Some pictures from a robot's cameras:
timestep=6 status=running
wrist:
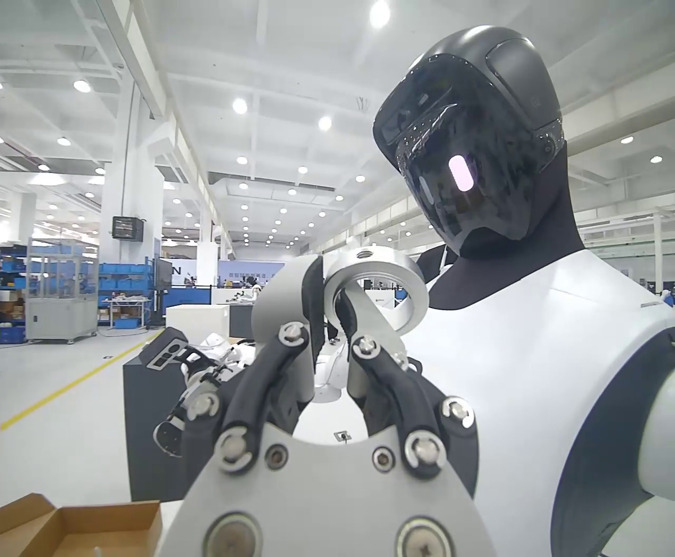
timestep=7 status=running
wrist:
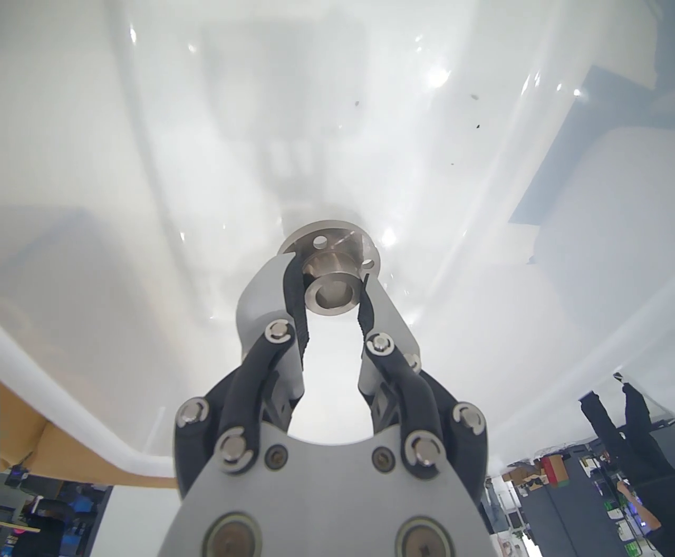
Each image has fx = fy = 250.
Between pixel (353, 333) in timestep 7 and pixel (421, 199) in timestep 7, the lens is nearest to pixel (421, 199) in timestep 7.
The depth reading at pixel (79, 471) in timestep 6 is 5 feet.
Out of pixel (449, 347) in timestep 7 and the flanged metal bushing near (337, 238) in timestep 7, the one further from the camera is pixel (449, 347) in timestep 7.
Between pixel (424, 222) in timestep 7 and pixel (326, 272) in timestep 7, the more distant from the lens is pixel (424, 222) in timestep 7.
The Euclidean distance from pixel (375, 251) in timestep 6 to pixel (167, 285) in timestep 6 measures 24 feet.
